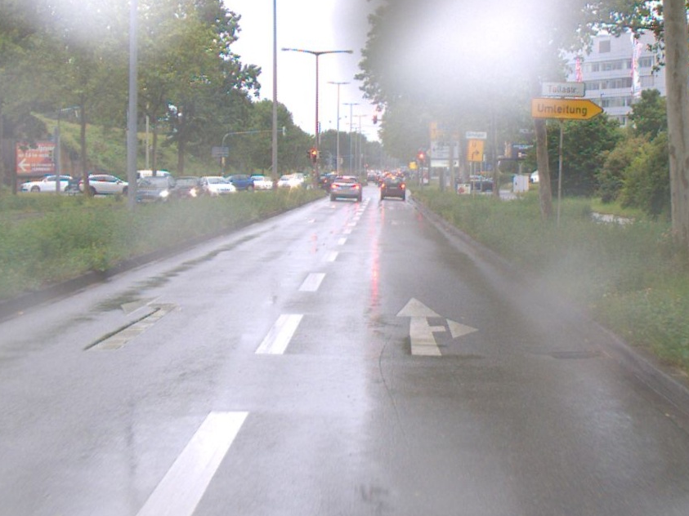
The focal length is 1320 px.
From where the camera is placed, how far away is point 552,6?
31047mm

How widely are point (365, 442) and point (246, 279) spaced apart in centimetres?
1090

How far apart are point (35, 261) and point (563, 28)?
16735 mm

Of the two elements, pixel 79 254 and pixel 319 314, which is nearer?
pixel 319 314

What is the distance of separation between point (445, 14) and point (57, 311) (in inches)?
957

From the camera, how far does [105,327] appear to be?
13.1 meters

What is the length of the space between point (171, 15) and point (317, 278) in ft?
207

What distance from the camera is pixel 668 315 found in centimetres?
1052

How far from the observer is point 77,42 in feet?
151

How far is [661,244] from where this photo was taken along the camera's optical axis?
18468mm

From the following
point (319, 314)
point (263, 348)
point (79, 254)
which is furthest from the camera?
point (79, 254)

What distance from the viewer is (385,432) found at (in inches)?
311

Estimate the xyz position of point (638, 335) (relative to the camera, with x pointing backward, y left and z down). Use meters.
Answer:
(-11.32, -2.54, 0.63)

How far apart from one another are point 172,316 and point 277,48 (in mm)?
47614

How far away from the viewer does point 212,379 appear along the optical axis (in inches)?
385

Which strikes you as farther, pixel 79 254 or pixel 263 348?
pixel 79 254

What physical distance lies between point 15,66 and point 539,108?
26.5 metres

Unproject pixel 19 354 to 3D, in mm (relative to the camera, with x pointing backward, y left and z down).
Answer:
(-11208, 2699, 757)

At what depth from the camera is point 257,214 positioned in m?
43.0

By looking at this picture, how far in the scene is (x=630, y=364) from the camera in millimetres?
11003

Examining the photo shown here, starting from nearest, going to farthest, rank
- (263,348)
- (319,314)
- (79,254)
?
(263,348)
(319,314)
(79,254)

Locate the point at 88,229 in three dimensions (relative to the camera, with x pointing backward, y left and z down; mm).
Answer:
(-20254, 3876, -414)
